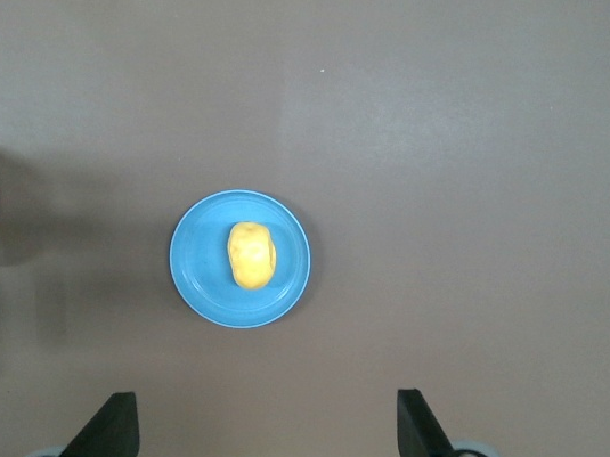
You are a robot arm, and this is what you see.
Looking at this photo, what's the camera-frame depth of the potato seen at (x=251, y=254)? 58.6 cm
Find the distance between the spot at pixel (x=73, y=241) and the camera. 64.0 cm
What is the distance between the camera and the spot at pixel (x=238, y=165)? 61.9 cm
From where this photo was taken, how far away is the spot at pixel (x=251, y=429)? 67.9 cm
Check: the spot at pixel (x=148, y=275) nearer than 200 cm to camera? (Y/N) Y
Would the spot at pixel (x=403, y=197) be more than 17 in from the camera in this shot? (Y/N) Y
